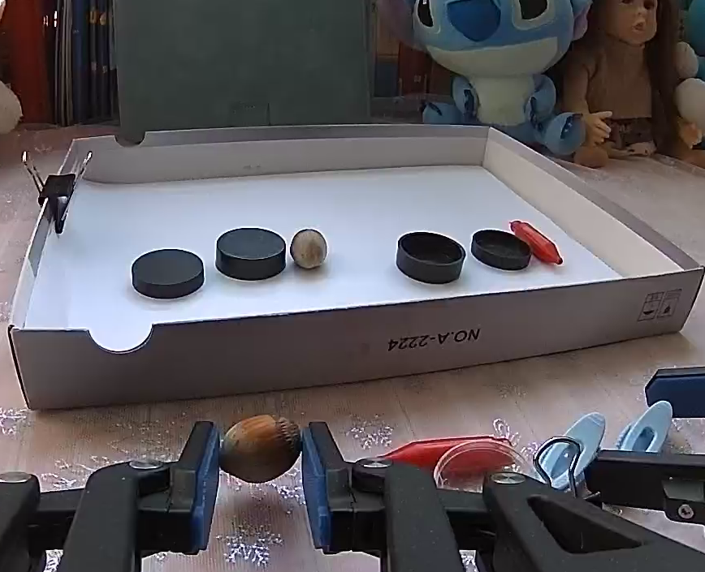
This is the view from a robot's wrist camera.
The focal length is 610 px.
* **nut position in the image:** (261, 447)
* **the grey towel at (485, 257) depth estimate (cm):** Grey towel not found
